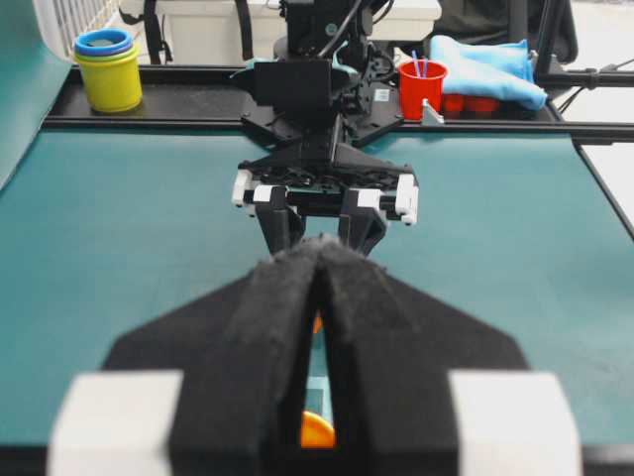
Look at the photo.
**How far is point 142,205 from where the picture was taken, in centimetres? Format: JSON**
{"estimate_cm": 65.7}

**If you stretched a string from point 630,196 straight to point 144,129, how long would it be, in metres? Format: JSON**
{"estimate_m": 0.579}

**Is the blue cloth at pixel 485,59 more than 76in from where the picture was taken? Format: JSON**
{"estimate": false}

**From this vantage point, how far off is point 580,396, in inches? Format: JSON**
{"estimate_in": 18.0}

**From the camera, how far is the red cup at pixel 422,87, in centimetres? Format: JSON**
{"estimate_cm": 79.4}

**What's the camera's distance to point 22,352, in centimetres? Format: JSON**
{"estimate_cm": 49.5}

